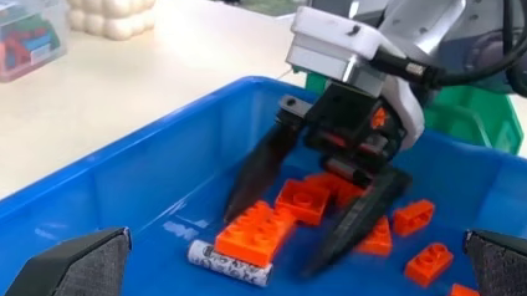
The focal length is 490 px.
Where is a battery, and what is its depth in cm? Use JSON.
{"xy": [229, 265], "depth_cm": 26.3}
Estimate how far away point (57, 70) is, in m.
0.50
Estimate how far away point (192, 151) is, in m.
0.31
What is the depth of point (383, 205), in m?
0.28
